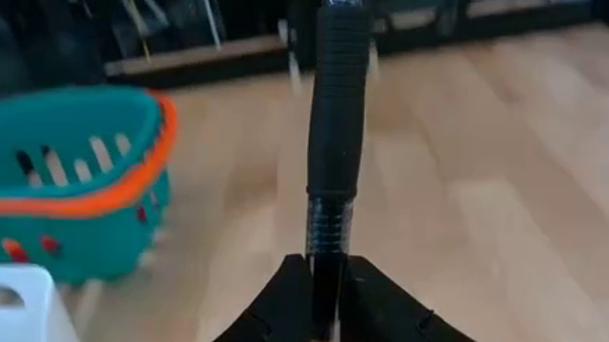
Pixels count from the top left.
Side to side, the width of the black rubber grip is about 11mm.
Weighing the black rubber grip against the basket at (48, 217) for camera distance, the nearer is the black rubber grip.
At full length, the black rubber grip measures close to 38mm.
